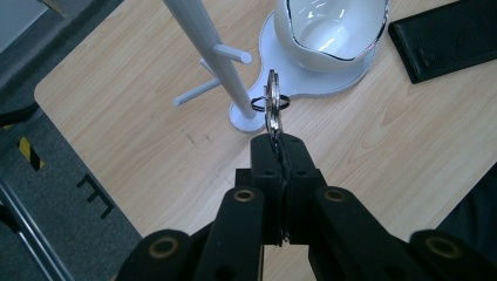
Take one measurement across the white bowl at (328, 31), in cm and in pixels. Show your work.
Actual size ≈ 12.1 cm
Edge pixels: (277, 36), (380, 36)
Apparent size = 380 − 277 = 103 px
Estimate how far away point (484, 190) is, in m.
0.352
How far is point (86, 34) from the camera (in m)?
1.203
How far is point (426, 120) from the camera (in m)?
0.337
